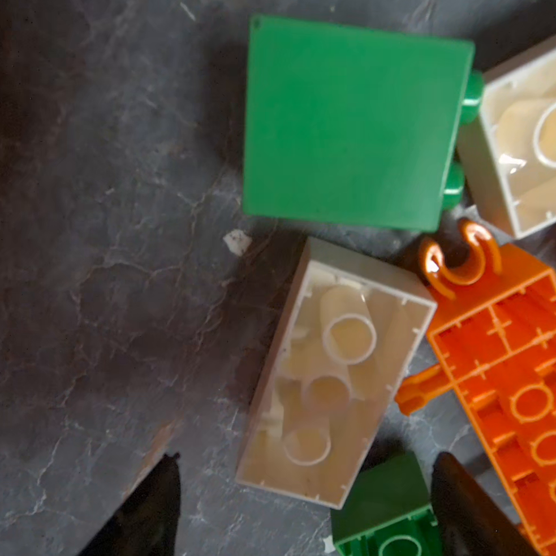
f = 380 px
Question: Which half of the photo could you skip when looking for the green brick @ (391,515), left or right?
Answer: left

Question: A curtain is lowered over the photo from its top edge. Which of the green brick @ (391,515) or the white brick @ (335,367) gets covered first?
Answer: the white brick

